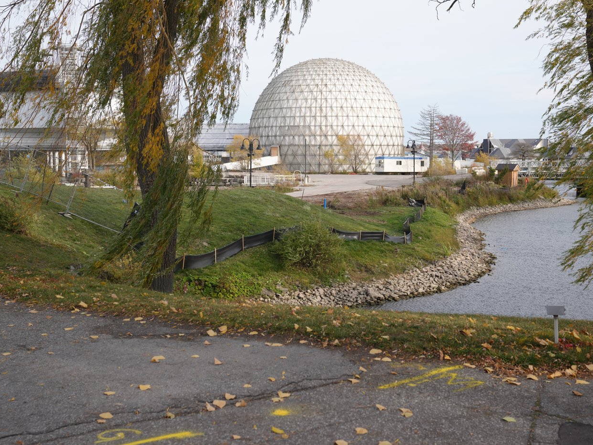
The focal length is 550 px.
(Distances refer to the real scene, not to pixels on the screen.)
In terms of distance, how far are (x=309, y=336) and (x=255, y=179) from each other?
40967 millimetres

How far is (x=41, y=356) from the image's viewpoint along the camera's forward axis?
21.6 feet

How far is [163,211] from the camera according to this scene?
33.2 feet

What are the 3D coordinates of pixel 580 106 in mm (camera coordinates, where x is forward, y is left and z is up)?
(11137, -5760, 2360)

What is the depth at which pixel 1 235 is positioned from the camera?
16239 millimetres

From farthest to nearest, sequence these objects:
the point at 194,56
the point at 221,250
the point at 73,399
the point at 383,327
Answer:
the point at 221,250
the point at 194,56
the point at 383,327
the point at 73,399

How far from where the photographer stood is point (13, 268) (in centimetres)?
1200

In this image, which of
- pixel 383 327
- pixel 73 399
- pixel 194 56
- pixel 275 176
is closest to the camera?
pixel 73 399

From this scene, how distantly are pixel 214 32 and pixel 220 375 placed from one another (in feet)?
22.5

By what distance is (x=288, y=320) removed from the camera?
320 inches

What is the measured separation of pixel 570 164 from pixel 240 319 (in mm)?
7875

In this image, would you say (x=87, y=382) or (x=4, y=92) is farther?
(x=4, y=92)

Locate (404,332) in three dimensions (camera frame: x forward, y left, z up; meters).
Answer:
(7.57, -1.49, -1.51)

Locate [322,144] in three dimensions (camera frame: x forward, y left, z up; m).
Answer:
(75.15, -3.61, 10.64)

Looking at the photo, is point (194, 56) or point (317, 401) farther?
point (194, 56)

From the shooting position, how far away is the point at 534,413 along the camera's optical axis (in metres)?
5.14

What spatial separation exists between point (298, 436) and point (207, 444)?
0.76 metres

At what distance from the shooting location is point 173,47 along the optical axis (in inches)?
389

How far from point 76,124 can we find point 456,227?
27883mm

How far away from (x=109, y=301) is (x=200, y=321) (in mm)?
1954

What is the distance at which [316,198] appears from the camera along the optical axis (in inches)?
1484

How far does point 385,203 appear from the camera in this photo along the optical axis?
3845 centimetres
